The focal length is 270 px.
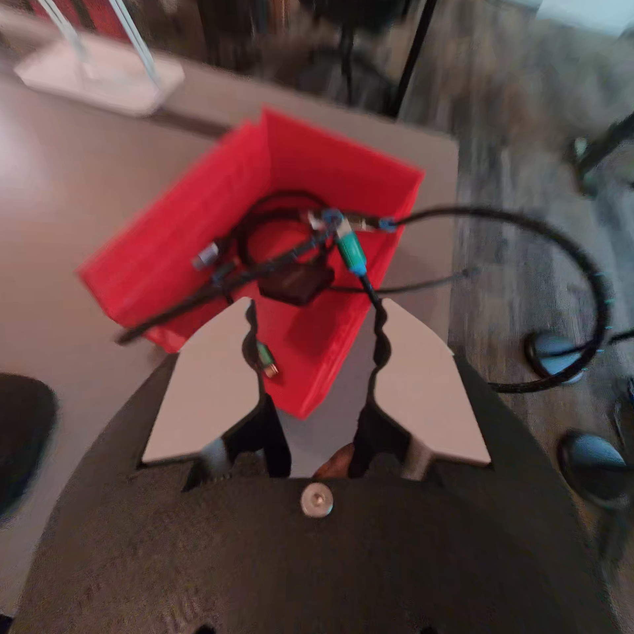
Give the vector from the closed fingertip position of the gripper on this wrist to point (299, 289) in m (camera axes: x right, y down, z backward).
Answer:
(-0.016, -0.017, -0.105)

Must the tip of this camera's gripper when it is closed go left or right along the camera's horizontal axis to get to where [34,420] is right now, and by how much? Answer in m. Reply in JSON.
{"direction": "left", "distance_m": 0.250}

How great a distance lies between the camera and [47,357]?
0.890 feet

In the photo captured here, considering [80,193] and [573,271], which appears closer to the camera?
[80,193]

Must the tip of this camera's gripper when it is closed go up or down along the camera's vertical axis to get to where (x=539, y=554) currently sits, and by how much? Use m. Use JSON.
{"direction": "down", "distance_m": 0.050}

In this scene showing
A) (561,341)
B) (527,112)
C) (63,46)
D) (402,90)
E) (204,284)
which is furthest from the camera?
(527,112)

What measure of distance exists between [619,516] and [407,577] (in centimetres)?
151.0

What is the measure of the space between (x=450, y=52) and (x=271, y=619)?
133.23 inches

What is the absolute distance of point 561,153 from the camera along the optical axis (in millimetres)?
1802

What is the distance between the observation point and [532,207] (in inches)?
60.78

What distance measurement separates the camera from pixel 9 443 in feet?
0.73

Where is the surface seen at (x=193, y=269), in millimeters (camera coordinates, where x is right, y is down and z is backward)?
(-145, -56, -313)

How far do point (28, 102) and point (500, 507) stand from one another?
2.376 feet

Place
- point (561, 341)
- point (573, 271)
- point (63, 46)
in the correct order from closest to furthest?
point (63, 46) → point (561, 341) → point (573, 271)

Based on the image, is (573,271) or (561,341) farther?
(573,271)

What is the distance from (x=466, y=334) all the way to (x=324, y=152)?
1.09m

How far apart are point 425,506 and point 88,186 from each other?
511mm

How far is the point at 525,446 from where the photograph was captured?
0.06 m

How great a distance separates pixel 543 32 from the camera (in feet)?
8.68

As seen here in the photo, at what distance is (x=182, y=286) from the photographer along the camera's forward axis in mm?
306

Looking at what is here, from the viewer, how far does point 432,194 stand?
0.44m

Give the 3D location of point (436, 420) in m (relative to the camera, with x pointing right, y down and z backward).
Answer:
(0.031, 0.027, -0.069)

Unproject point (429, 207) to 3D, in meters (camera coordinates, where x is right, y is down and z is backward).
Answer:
(0.180, -0.175, -0.425)

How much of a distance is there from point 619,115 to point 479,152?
1.50 meters

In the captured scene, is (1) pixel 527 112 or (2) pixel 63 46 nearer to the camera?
(2) pixel 63 46

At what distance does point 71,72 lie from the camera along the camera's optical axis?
0.46 meters

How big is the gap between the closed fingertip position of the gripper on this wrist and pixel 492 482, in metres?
0.10
